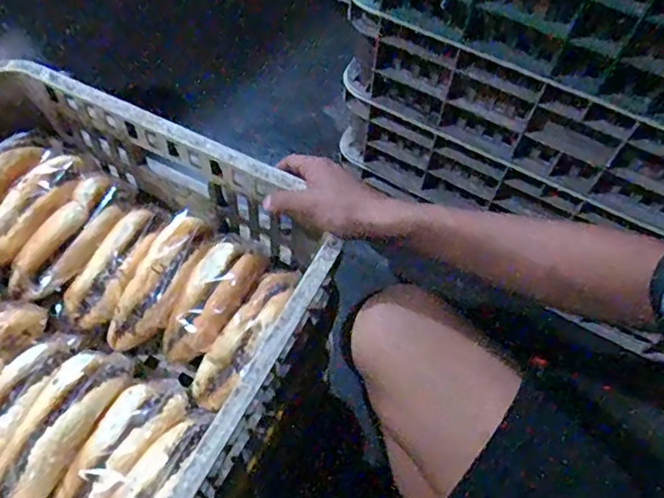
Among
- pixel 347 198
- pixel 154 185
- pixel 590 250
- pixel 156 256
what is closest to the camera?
pixel 590 250

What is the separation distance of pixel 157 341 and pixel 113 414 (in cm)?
11.8

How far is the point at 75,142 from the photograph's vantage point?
625mm

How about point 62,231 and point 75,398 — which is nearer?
point 75,398

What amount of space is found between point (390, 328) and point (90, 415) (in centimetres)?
25.8

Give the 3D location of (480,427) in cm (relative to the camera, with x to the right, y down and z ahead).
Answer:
(12.4, 14.9, 45.8)

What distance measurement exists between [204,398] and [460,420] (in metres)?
0.23

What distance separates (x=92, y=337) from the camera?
0.55m

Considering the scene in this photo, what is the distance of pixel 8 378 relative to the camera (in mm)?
465

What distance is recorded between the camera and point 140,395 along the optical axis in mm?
466

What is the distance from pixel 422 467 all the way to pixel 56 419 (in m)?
0.30

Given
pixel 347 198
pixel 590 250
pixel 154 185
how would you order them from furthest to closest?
pixel 154 185 → pixel 347 198 → pixel 590 250

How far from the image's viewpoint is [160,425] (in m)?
0.45

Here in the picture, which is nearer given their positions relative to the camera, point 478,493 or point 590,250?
point 590,250

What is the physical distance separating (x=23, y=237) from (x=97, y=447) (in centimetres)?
23.5

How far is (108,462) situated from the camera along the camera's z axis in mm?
417

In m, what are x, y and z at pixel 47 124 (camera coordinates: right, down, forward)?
(-0.319, -0.139, 0.614)

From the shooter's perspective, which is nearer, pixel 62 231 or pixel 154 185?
pixel 62 231

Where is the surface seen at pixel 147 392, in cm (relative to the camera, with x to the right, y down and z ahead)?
(-15.9, 12.4, 47.0)

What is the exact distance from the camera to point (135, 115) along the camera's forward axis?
540 mm

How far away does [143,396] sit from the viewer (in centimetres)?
46.6

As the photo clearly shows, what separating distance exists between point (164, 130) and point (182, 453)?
297 mm

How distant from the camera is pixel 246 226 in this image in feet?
1.93
